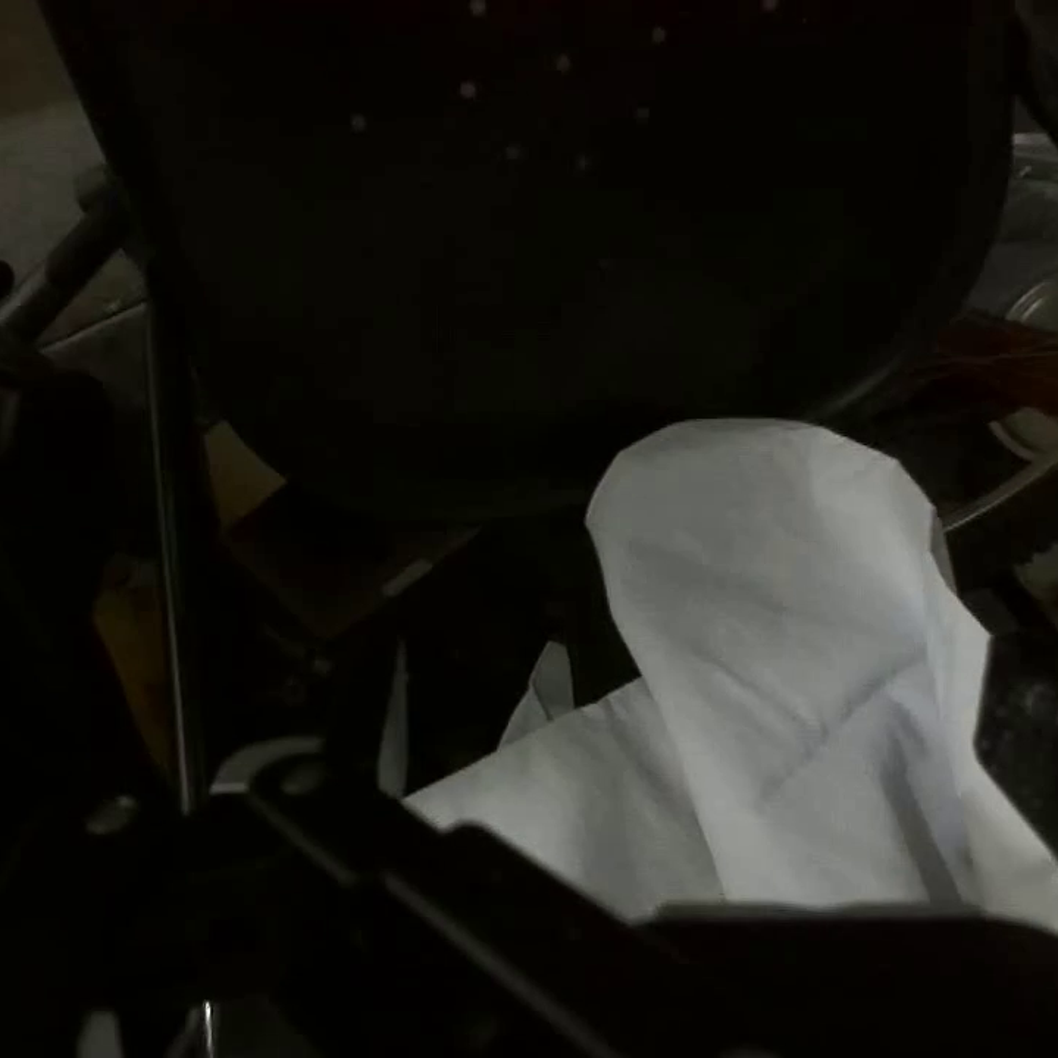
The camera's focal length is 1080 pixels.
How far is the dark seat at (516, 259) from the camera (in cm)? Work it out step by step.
Physical size ≈ 39.5 cm
Edge pixels: (155, 259), (979, 259)
Size in the image = 979 − 155 = 824 px
Distance from the camera = focal length × physical size / size in the image = 1080 × 39.5 / 824 = 51.8 cm
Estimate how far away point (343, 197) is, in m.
0.475
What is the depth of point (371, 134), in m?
0.464
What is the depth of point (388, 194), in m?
0.477
